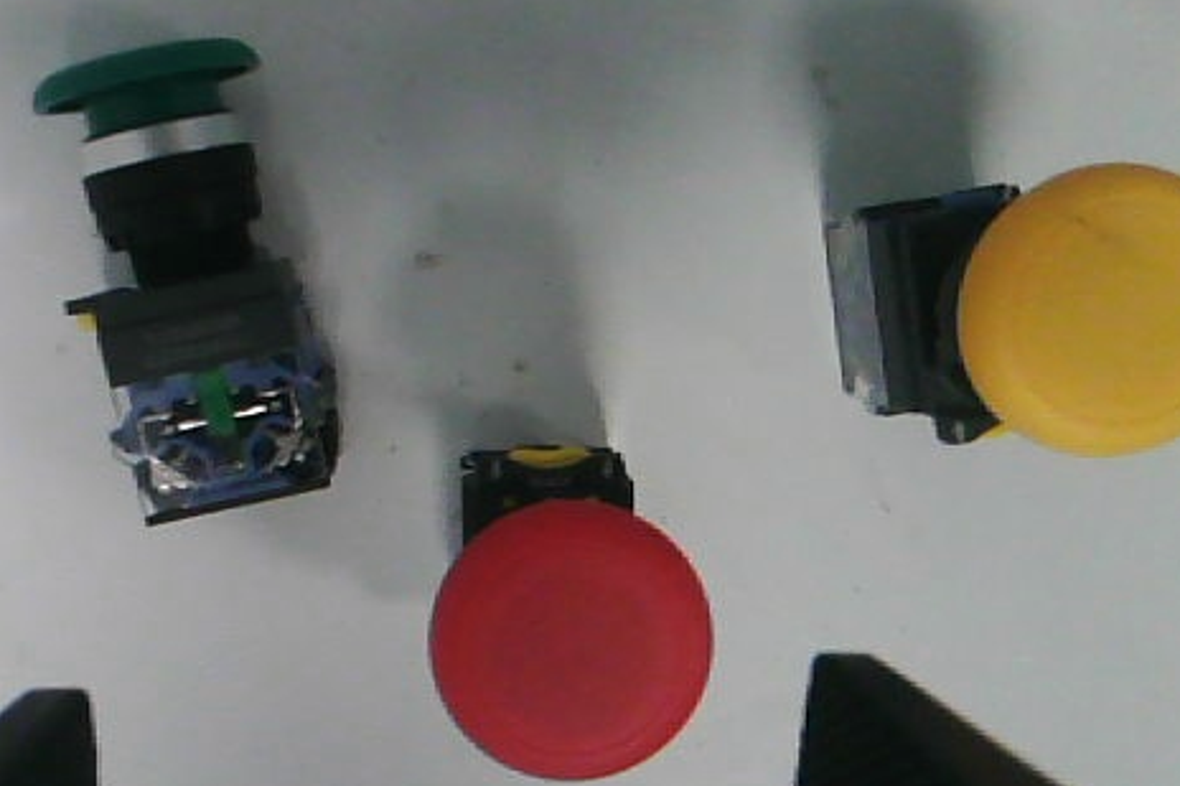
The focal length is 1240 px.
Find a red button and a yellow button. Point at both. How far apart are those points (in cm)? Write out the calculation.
Red button: pixel (570, 616), depth ≈ 16.5 cm
Yellow button: pixel (1107, 293), depth ≈ 16.1 cm
Offset in the image plane ≈ 8.0 cm
Depth offset = 16.5 − 16.1 = 0.4 cm
Total distance = √(offset in the image plane² + depth offset²) = √(8.0² + 0.4²) = 8.0 cm
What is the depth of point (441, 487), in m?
0.237
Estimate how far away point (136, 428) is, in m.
0.204
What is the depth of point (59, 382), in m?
0.231
